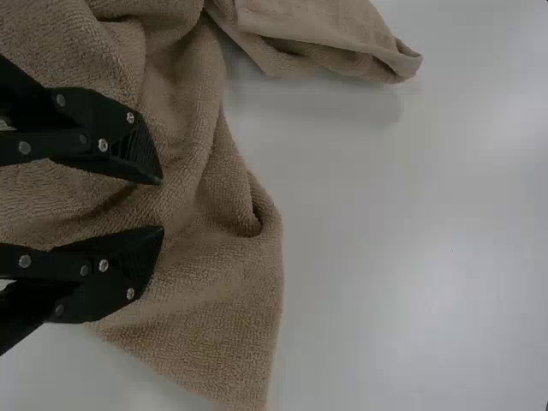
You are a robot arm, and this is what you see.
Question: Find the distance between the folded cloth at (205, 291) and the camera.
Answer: 193 mm, roughly.

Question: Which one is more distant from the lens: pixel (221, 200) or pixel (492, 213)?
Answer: That would be pixel (492, 213).

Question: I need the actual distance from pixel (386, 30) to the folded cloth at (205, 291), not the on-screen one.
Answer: roughly 260 mm

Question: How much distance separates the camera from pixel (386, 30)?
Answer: The camera is 289 mm from pixel (386, 30).

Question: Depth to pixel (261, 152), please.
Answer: 259 mm.

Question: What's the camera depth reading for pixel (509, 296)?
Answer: 297 mm or so.

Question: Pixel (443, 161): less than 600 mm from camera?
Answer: yes

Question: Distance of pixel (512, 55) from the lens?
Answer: About 423 mm.

